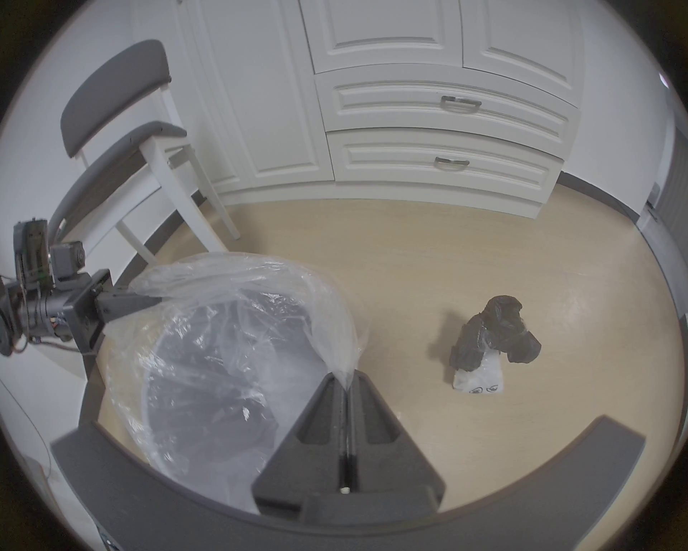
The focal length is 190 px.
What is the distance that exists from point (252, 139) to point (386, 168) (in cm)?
50.7

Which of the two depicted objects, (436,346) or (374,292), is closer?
(436,346)

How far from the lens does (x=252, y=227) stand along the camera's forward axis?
697mm

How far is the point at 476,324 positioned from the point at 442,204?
1.713ft

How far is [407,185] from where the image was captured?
0.60 meters

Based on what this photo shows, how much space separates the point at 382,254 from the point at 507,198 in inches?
20.19

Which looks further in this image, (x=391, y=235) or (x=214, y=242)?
(x=391, y=235)

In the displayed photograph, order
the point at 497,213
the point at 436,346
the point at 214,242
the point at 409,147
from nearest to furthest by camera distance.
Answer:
1. the point at 214,242
2. the point at 436,346
3. the point at 409,147
4. the point at 497,213

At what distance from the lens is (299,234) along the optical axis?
61.4cm

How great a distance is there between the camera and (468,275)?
0.42 m

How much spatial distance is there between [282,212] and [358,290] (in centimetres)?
49.5

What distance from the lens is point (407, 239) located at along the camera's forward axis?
1.728 feet

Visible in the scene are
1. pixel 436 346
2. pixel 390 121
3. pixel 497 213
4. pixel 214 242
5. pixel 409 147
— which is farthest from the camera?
pixel 497 213

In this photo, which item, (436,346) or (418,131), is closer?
(436,346)

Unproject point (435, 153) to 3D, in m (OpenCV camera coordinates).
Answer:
(0.278, -0.373, 0.471)

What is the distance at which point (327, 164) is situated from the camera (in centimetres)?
60.1

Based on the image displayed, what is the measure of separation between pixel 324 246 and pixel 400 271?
23.5 cm

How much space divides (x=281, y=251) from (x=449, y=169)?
1.977 feet

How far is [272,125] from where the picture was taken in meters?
0.51

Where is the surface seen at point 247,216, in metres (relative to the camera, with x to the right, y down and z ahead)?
(-0.439, -0.272, 0.766)

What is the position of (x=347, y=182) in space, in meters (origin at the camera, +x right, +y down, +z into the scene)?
(0.015, -0.347, 0.652)

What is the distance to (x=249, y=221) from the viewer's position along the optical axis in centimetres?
72.9

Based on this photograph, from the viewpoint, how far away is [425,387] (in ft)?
0.96
